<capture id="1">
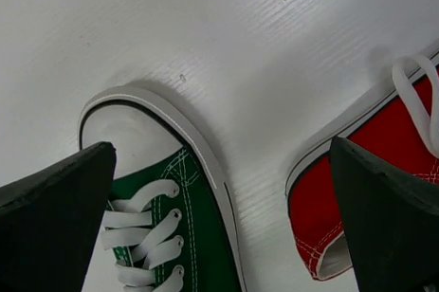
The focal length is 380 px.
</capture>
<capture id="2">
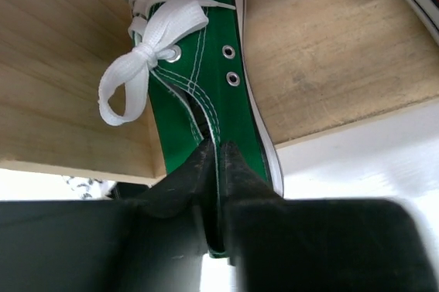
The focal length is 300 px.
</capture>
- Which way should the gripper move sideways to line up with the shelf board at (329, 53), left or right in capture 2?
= right
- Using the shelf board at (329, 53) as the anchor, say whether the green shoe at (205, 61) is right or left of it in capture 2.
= left
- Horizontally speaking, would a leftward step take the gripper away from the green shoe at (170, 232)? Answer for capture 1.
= No.
